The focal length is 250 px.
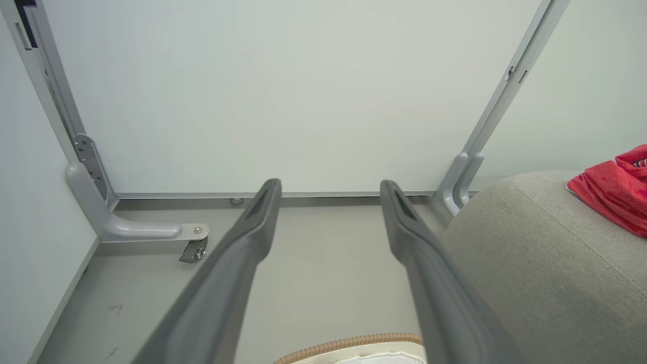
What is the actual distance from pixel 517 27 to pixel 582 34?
0.223 meters

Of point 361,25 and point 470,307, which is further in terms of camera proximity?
point 361,25

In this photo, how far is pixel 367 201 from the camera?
0.862 metres

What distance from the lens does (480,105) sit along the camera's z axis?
0.672 meters

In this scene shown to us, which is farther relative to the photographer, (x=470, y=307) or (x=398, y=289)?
(x=398, y=289)

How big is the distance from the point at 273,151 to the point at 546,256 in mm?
571

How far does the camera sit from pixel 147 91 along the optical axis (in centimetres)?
46.4

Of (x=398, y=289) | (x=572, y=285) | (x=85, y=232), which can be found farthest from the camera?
(x=398, y=289)

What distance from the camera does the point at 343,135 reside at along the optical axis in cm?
62.8

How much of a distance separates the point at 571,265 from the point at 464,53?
47.5cm

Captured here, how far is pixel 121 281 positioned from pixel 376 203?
72.0 cm

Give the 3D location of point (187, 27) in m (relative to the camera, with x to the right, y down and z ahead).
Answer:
(-0.241, -0.254, 0.417)

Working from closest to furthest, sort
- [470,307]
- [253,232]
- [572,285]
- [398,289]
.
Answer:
[470,307] < [253,232] < [572,285] < [398,289]

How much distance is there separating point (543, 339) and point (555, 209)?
21.5 centimetres

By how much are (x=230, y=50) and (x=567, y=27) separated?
2.654 feet

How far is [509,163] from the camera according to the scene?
2.778 ft

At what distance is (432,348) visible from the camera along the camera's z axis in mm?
58

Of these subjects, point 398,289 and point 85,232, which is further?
point 398,289

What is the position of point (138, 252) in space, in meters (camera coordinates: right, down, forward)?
(-0.439, 0.189, 0.557)

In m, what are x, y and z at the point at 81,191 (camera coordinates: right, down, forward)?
(-0.427, 0.033, 0.407)

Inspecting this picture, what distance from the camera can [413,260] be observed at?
0.240 feet

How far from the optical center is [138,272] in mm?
520

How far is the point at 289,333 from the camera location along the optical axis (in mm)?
483
